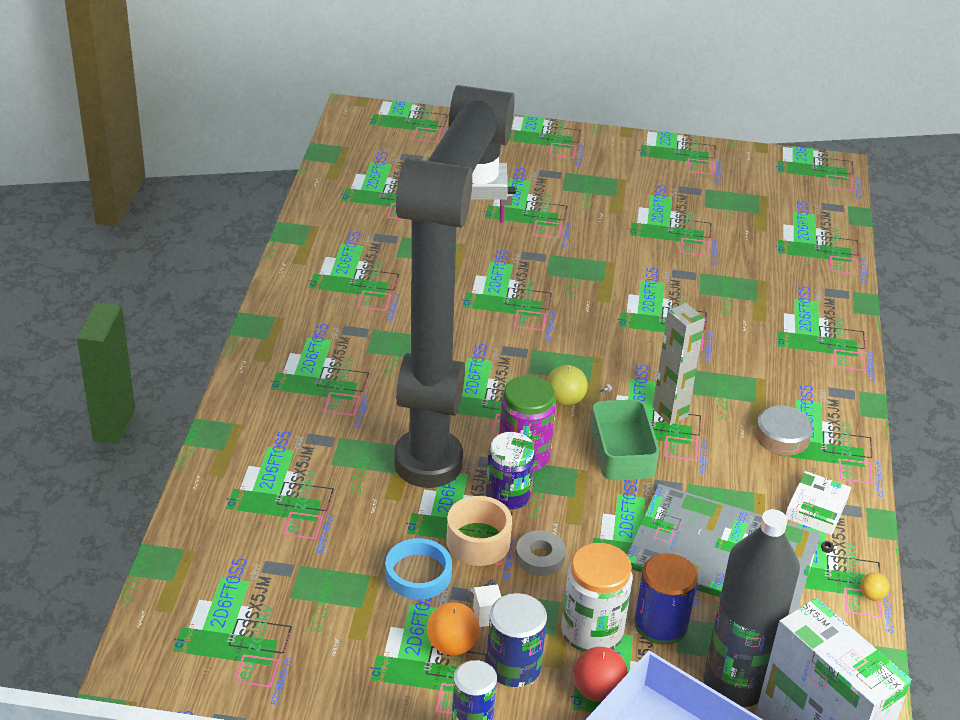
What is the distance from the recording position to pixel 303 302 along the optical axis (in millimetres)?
2683

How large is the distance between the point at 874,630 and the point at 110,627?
1047mm

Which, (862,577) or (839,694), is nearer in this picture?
(839,694)

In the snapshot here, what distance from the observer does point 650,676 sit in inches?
81.73

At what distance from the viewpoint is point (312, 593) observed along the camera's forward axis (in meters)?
2.192

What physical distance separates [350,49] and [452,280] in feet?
7.356

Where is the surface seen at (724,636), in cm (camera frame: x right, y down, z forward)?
(31.2, 35.2, 201.2)

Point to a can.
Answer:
(516, 639)

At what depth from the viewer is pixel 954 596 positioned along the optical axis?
3338 millimetres

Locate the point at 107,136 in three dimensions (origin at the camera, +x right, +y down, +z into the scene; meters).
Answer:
(-0.950, -0.570, 4.027)

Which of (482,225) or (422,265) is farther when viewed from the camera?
(482,225)

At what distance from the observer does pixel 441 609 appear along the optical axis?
210.2 centimetres

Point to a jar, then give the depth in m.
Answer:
(510, 469), 2.274 m

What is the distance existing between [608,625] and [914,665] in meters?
1.335

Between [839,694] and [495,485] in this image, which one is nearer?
[839,694]

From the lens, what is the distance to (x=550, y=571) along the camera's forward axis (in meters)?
2.233

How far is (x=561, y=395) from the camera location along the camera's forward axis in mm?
2479

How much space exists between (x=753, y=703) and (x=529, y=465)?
1.523 ft

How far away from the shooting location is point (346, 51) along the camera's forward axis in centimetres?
423.7
